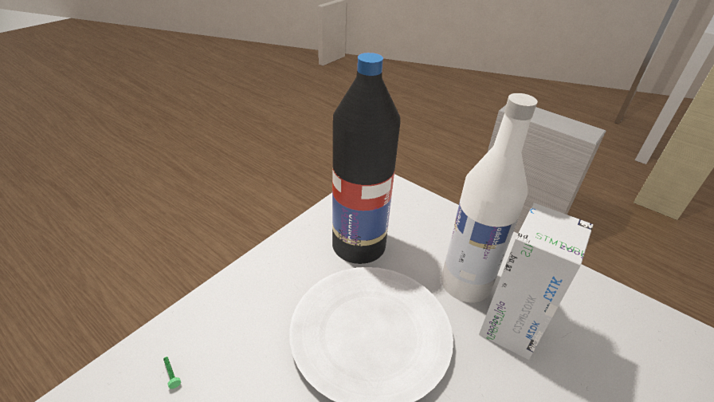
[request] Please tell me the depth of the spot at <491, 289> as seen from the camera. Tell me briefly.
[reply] Roughly 629 millimeters.
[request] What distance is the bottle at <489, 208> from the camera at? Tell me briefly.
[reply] 514 millimeters.
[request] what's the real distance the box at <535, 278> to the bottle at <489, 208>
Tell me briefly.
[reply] roughly 94 millimeters
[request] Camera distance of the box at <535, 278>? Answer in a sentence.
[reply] The box at <535, 278> sits about 481 millimeters away.
